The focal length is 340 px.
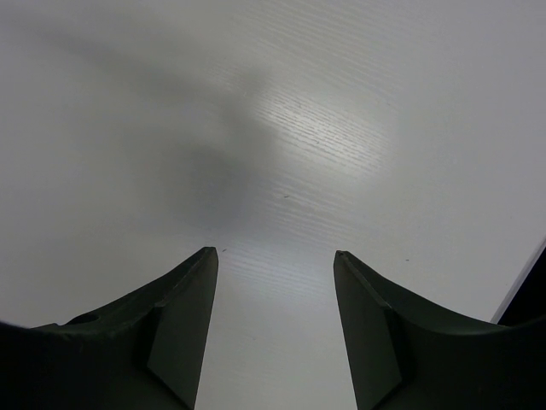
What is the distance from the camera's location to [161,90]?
23.6cm

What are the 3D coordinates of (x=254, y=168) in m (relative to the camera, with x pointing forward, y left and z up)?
(0.259, 0.019, 0.031)

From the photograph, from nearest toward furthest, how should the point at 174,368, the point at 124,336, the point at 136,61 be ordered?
the point at 124,336 < the point at 174,368 < the point at 136,61

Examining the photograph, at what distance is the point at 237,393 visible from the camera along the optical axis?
320 mm

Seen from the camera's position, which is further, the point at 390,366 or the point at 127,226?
the point at 127,226

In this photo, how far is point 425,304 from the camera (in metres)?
0.085

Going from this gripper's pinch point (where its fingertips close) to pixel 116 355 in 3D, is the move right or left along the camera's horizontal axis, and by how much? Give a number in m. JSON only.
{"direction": "left", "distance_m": 0.026}

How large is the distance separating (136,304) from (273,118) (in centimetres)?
19.1

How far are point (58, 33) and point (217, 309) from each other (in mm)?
235

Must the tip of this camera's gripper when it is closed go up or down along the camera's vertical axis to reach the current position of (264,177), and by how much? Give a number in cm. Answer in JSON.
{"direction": "up", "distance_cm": 4.6}

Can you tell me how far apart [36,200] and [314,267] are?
22.4cm

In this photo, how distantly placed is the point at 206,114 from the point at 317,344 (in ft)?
0.741

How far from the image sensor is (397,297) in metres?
0.090

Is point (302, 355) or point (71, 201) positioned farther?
point (302, 355)

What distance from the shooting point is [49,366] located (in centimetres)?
4.7

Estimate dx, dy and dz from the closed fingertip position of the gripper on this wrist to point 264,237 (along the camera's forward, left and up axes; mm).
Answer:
(127, 10, -2)

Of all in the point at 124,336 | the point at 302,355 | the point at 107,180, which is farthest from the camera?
the point at 302,355

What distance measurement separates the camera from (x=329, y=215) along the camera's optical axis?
0.277 metres

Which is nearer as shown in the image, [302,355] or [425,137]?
[425,137]

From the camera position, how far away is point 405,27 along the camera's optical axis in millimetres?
240

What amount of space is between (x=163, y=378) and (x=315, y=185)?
0.204 metres

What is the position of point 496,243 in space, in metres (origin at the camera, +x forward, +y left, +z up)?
(0.301, -0.197, -0.031)

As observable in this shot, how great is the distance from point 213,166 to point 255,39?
9.5 cm

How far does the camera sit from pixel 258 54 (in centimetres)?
23.5

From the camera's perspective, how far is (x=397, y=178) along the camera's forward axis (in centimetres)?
27.3

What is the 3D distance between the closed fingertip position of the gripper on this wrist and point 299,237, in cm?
13.2

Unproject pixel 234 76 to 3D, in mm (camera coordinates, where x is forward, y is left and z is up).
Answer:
(238, 32, 94)
